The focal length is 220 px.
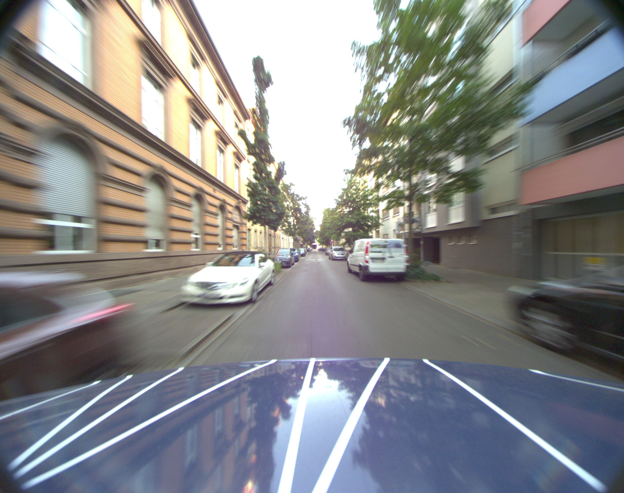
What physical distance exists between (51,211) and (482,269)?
53.3 ft

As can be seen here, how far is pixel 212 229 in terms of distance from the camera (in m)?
14.0

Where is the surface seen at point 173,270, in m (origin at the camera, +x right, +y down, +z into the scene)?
(-6.44, 1.01, 10.11)

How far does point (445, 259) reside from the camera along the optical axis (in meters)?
13.9

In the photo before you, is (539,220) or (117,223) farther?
(539,220)

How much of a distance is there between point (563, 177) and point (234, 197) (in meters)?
17.8

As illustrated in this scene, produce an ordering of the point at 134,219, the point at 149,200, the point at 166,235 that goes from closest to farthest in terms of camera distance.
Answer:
the point at 134,219 < the point at 149,200 < the point at 166,235

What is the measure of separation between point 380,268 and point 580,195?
5.80m

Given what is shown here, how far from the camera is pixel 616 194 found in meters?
5.30

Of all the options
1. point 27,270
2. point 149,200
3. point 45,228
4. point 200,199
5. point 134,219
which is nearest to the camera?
point 27,270

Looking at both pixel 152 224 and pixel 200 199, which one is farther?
pixel 200 199

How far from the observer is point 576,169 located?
234 inches

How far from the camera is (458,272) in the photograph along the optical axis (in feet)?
39.3

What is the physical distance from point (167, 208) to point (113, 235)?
315 centimetres

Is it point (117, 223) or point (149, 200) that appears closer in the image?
point (117, 223)

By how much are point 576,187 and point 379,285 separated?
6.41 metres

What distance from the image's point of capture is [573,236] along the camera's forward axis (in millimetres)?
7441

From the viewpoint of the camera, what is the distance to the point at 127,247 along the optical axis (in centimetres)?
768

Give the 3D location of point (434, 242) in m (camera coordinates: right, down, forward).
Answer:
(11.09, -0.64, 20.07)

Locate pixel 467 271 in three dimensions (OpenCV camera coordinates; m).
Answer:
(8.42, 1.21, 11.96)

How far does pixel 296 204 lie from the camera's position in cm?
2638

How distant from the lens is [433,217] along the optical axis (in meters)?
14.6

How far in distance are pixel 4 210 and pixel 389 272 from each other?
10457mm
